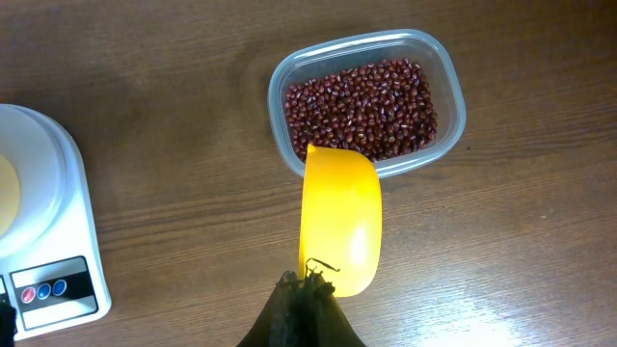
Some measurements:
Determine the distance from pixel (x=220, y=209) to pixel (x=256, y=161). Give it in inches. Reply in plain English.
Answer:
The distance from pixel (x=220, y=209) to pixel (x=256, y=161) is 2.4 inches.
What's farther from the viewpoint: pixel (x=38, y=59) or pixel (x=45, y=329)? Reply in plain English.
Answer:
Ranking pixel (x=38, y=59) and pixel (x=45, y=329) by depth, the farther comes out as pixel (x=38, y=59).
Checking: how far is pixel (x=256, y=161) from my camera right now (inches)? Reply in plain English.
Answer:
The range from the camera to pixel (x=256, y=161) is 12.8 inches.
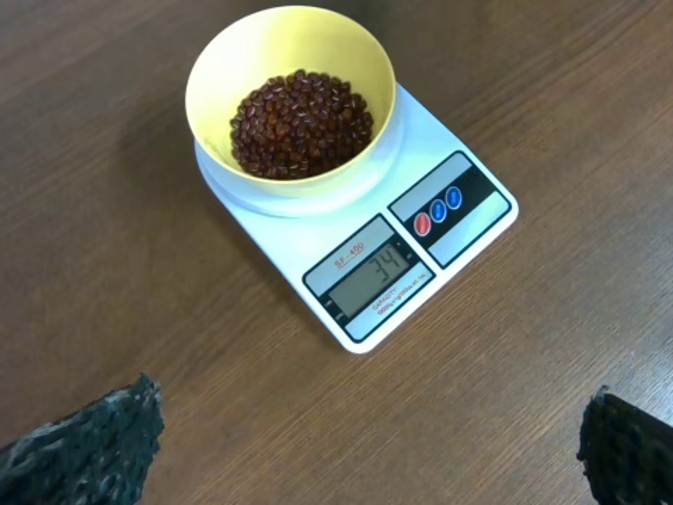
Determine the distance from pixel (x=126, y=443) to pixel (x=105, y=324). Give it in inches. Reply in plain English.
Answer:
The distance from pixel (x=126, y=443) to pixel (x=105, y=324) is 10.1 inches.
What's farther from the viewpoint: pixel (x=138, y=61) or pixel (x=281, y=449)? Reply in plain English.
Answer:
Ranking pixel (x=138, y=61) and pixel (x=281, y=449) by depth, the farther comes out as pixel (x=138, y=61).
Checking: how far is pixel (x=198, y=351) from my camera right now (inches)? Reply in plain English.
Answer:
The range from the camera to pixel (x=198, y=351) is 12.0 inches.
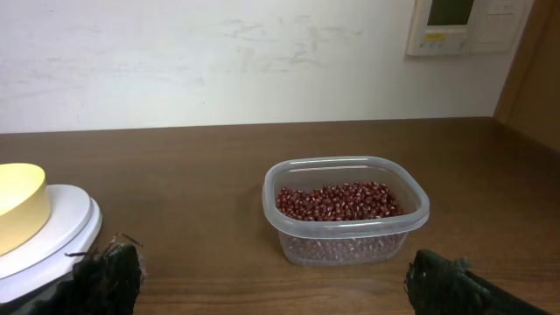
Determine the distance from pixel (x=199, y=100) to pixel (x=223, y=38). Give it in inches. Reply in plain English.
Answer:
The distance from pixel (x=199, y=100) to pixel (x=223, y=38) is 5.2 inches.
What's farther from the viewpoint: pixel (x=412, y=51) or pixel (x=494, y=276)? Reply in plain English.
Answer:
Ranking pixel (x=412, y=51) and pixel (x=494, y=276) by depth, the farther comes out as pixel (x=412, y=51).
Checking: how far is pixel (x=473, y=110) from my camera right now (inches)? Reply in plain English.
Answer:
The range from the camera to pixel (x=473, y=110) is 25.6 inches.
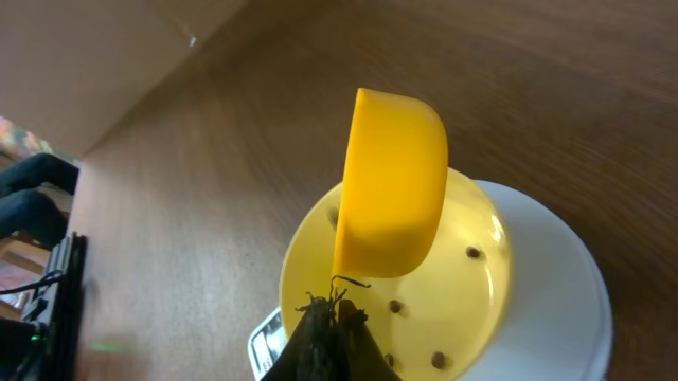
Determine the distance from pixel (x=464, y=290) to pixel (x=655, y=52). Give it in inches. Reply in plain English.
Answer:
The distance from pixel (x=464, y=290) to pixel (x=655, y=52) is 8.9 inches.
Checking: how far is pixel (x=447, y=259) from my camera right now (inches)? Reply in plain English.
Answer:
The range from the camera to pixel (x=447, y=259) is 7.7 inches.
